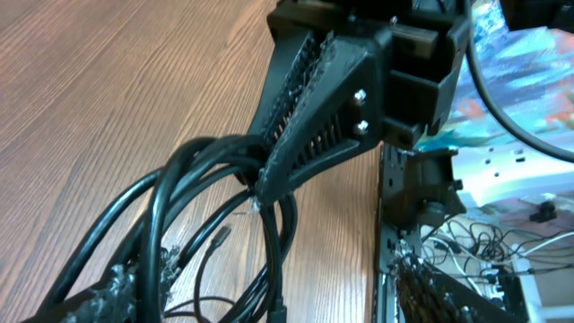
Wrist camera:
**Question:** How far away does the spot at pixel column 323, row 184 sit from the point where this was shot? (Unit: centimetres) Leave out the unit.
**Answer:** 50.9

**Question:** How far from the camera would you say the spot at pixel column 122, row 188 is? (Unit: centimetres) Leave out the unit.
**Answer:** 43.5

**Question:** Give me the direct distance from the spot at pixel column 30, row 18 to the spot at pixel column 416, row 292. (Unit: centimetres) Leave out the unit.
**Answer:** 78.3

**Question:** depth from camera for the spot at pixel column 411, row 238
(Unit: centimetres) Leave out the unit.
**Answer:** 45.3

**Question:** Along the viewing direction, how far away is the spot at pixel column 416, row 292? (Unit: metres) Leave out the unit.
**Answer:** 0.083

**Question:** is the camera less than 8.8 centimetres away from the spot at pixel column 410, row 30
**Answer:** No.

